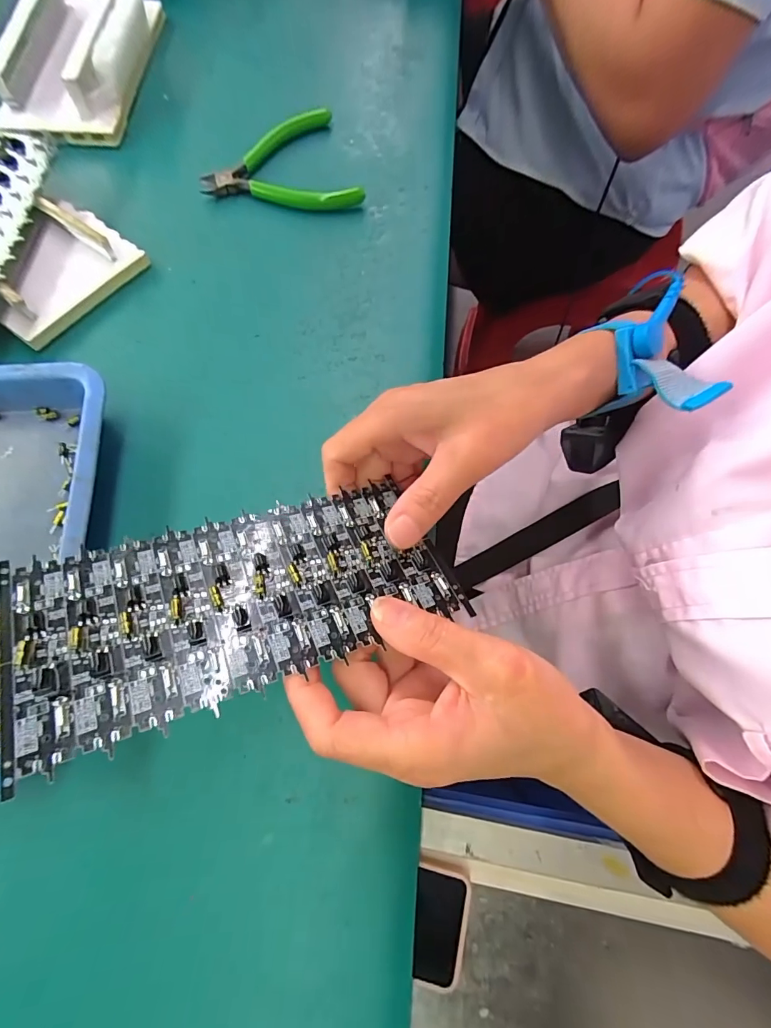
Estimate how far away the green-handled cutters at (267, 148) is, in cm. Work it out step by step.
Endpoints: (200, 189), (363, 189)
Real size: about 12.1 cm
Apparent size = 363 - 200 = 163 px
Focal length: about 420 px
Depth = focal length * real size / apparent size = 420 * 12.1 / 163 = 31.2 cm
